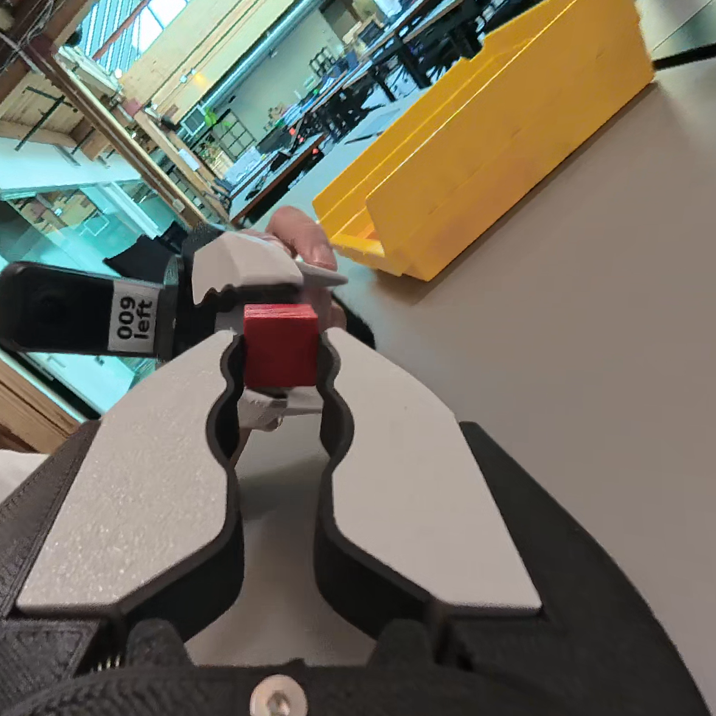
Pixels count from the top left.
The estimated depth of the table seen at (643,351) from the camera is 26.8 cm.
Relative to the camera, the spot at (617,300) sits at a depth of 30.5 cm.
The segment joining the yellow box seen at (517,136) and the spot at (574,488) has a length of 33.6 cm.
The z-distance from the camera to the yellow box seen at (517,136) is 45.6 cm.
Judging by eye, the red block seen at (280,345) is 13.2 cm from the camera.
